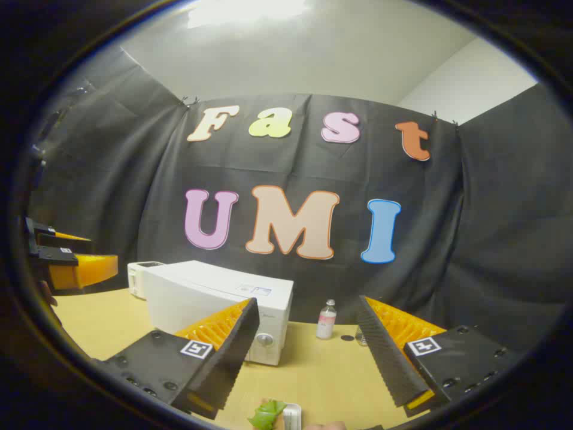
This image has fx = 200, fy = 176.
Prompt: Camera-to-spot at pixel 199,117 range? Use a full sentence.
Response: The distance between the lens and the spot at pixel 199,117 is 91.5 centimeters.

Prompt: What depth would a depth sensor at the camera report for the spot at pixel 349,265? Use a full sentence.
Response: The camera depth at the spot at pixel 349,265 is 73.4 centimeters.

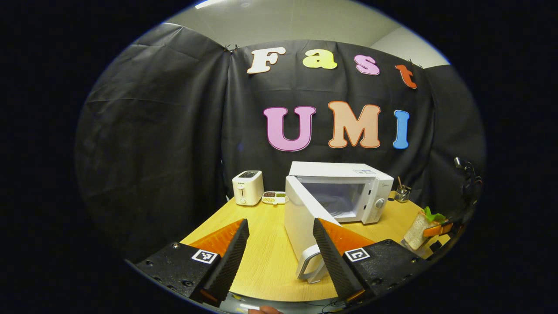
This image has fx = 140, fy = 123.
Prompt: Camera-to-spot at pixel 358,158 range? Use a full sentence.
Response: The distance between the lens and the spot at pixel 358,158 is 77.1 centimeters.

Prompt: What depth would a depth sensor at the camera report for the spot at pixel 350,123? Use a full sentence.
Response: The camera depth at the spot at pixel 350,123 is 73.9 centimeters.

